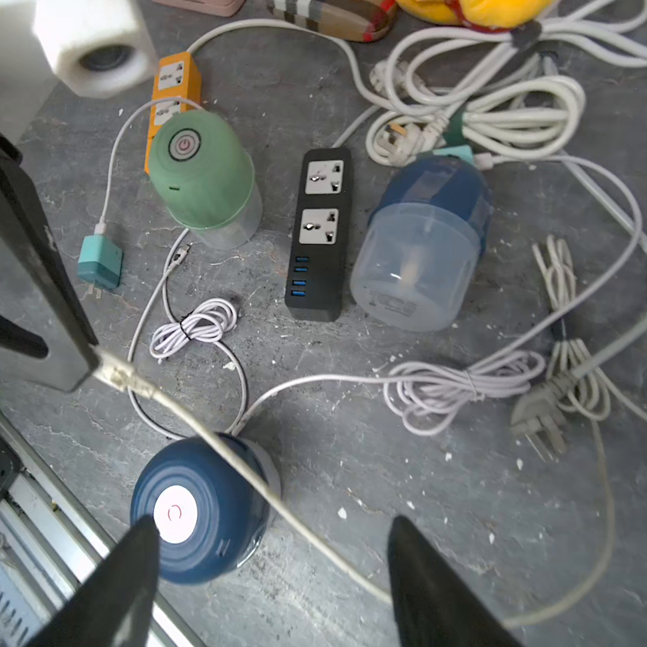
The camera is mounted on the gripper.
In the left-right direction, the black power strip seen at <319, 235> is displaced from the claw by 0.035 metres to the right.
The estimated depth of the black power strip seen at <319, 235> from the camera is 0.339 metres.
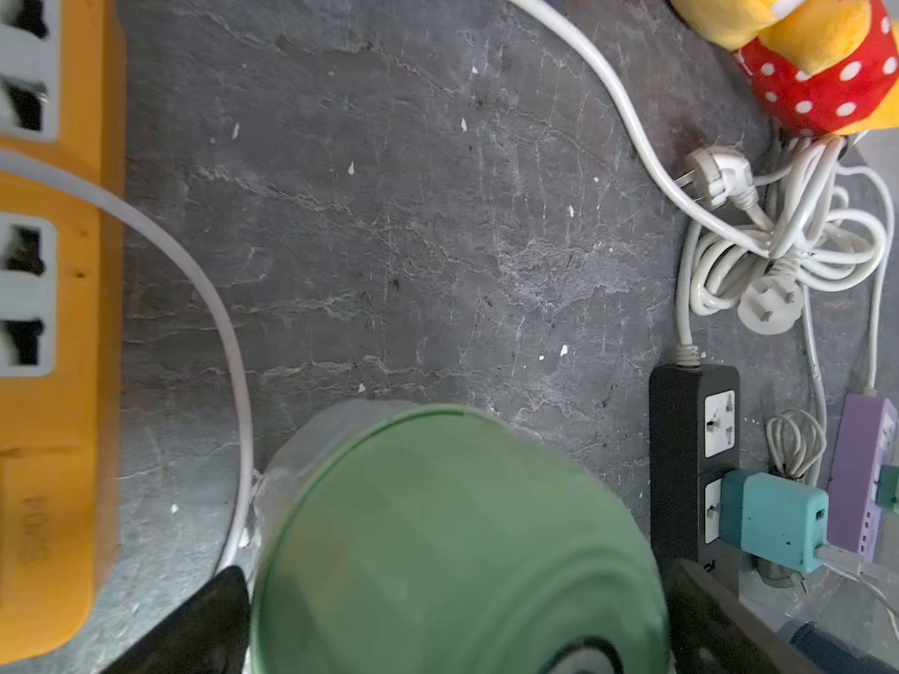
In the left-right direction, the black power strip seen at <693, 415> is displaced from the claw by 0.137 metres to the right.
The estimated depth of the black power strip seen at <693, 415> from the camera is 0.243 metres.
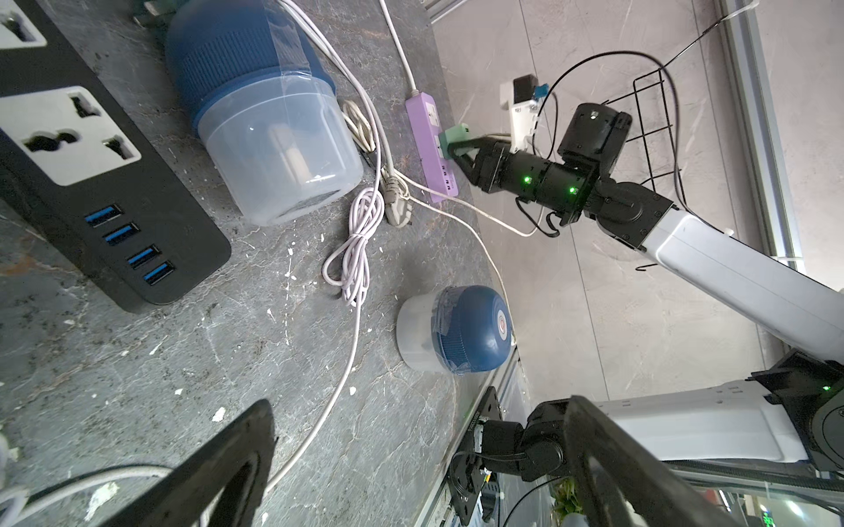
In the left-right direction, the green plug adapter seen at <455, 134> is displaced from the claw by 0.053 metres to the right.
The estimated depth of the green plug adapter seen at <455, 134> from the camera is 0.457 metres.
